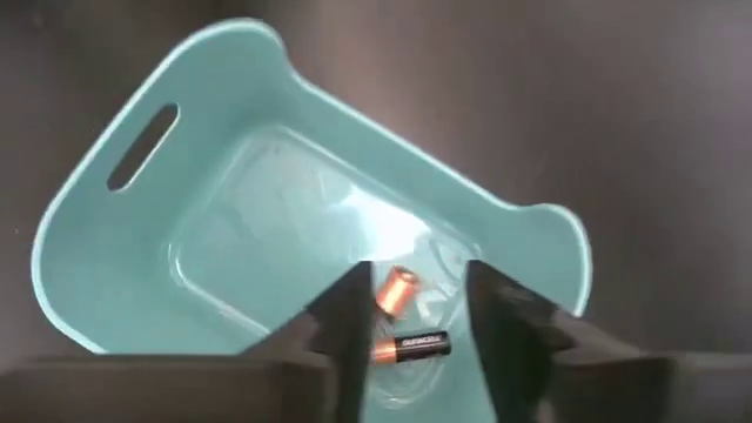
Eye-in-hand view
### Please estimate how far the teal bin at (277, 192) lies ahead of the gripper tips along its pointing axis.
Still 127 millimeters.

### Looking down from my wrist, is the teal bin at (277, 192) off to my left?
Yes

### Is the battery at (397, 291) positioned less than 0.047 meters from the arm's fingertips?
No

